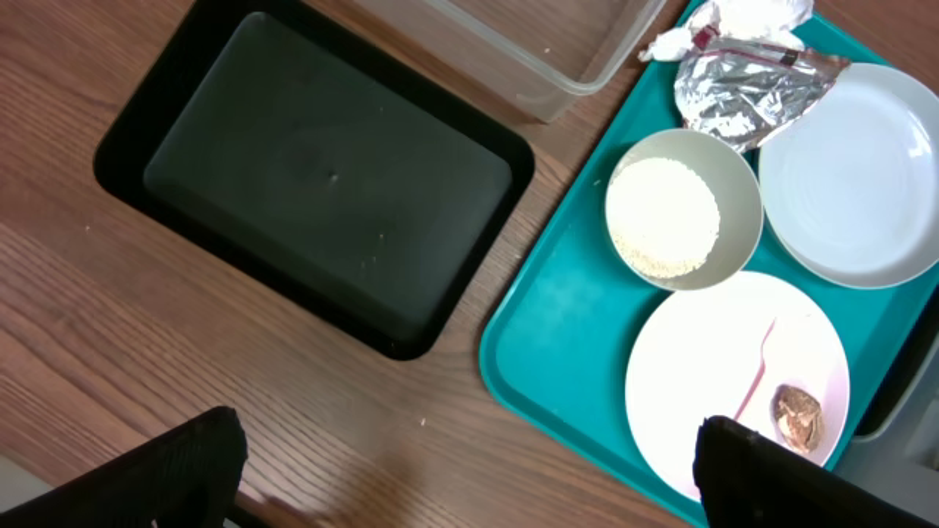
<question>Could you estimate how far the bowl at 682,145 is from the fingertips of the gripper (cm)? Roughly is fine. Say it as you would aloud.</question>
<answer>Thirty-four centimetres</answer>
